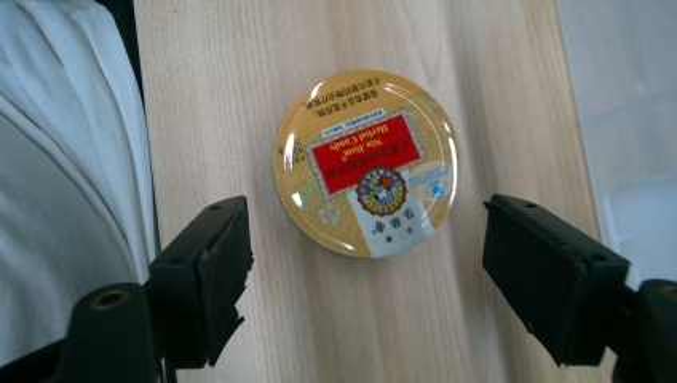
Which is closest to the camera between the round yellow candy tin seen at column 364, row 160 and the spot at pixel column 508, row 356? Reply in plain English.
The round yellow candy tin seen at column 364, row 160 is the nearer one.
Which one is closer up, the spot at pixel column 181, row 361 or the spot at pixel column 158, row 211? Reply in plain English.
The spot at pixel column 181, row 361, by the look of it.
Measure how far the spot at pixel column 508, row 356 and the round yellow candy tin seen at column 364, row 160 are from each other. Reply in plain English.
Straight line: 4.1 inches.
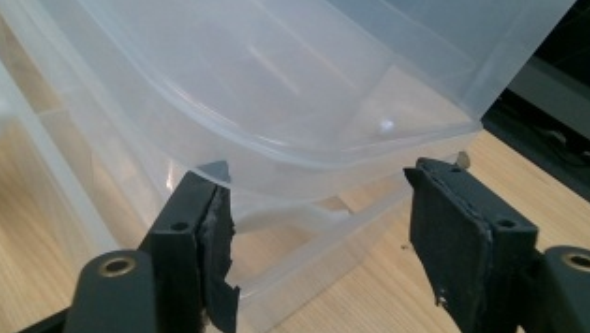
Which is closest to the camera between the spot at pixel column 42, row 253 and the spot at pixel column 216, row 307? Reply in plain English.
The spot at pixel column 216, row 307 is the nearer one.
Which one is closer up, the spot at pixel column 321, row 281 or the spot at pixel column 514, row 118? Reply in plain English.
The spot at pixel column 321, row 281, by the look of it.
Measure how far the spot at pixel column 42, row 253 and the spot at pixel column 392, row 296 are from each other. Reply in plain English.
Straight line: 8.0 inches.
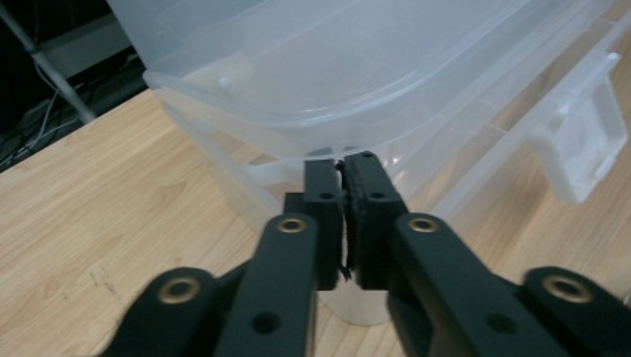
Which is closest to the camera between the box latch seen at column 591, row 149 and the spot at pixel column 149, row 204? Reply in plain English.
The box latch seen at column 591, row 149 is the nearer one.
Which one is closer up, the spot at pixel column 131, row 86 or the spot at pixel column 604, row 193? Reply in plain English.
The spot at pixel column 604, row 193, by the look of it.
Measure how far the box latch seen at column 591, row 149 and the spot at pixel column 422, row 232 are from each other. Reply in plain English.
Straight line: 7.1 inches.
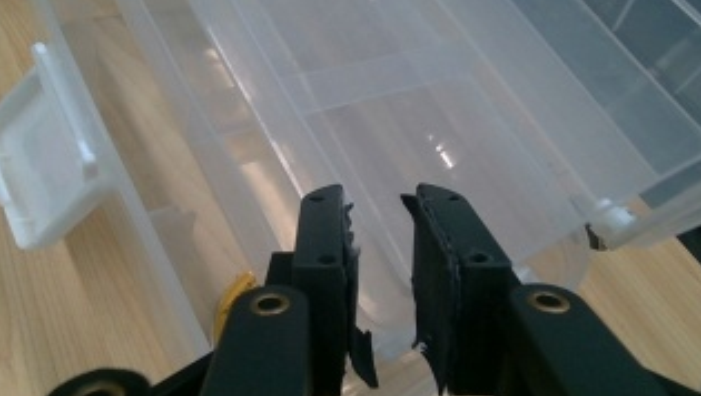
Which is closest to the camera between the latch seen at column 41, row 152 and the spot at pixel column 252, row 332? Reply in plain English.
The spot at pixel column 252, row 332 is the nearer one.
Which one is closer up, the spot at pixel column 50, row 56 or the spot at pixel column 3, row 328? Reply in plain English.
The spot at pixel column 50, row 56, by the look of it.
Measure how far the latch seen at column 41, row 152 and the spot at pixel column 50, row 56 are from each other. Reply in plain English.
Straight line: 1.6 inches.
